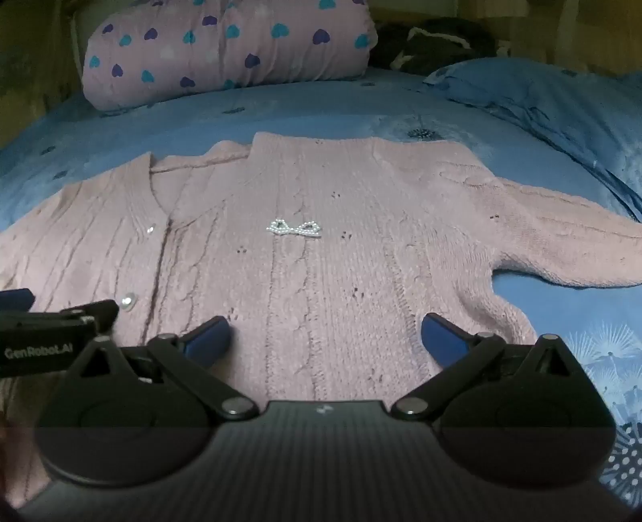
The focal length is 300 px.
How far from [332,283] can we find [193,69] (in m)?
0.77

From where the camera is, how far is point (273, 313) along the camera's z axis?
14.9 centimetres

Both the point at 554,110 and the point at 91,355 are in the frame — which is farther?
the point at 554,110

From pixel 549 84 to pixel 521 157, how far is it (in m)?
0.31

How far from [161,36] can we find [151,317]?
81.3cm

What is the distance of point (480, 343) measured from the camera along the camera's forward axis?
0.08m

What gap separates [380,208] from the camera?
0.22m

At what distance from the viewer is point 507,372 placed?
74 mm

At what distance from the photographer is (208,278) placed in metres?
0.17

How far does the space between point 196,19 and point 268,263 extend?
79.4 cm

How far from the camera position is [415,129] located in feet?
1.24

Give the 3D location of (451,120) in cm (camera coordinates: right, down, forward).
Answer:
(20.6, -21.2, 42.4)

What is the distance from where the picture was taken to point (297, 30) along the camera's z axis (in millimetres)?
588

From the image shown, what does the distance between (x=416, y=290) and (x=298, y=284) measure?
0.07 metres

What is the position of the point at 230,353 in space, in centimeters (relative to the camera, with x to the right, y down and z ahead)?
(-4.5, 4.9, 13.1)

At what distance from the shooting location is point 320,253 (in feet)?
0.60

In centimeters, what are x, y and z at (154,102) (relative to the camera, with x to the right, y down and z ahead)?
(-50.1, -43.1, 69.0)

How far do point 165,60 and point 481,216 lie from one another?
82.5 cm

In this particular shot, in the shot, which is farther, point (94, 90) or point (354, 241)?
point (94, 90)

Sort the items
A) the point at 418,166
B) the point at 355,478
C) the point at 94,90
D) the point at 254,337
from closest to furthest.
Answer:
the point at 355,478 < the point at 254,337 < the point at 418,166 < the point at 94,90

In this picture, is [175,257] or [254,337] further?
[175,257]

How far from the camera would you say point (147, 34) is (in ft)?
1.79

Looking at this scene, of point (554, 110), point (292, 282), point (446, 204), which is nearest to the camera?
point (292, 282)
